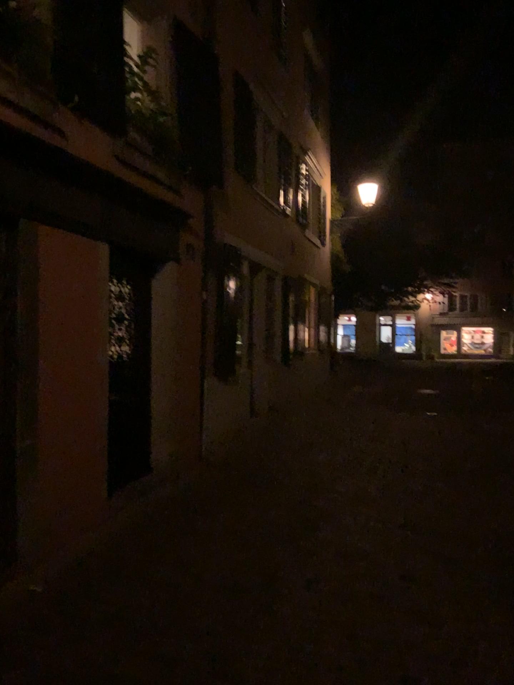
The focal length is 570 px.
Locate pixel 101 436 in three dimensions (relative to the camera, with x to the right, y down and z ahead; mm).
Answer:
(-1157, 759, 4289)

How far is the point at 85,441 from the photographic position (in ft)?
13.5

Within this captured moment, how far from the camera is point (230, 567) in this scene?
3.49 meters

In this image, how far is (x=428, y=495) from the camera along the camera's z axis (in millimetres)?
4777

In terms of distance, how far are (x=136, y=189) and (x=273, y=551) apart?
117 inches

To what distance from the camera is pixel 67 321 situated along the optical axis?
3.87 metres

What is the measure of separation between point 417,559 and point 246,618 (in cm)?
122

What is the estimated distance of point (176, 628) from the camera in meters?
2.84

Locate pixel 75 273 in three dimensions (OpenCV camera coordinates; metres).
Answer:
(-1.25, -0.43, 3.95)

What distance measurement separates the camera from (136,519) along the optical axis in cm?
420

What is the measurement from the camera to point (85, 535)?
3.92 m

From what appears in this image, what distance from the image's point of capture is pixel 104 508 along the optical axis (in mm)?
4371

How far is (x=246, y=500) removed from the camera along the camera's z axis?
4.68 meters

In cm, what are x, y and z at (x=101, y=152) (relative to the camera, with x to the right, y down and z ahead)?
(-113, -134, 420)

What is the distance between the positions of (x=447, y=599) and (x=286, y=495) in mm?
1931

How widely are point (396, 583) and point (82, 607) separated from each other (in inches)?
67.7

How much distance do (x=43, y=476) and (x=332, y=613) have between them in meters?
1.95
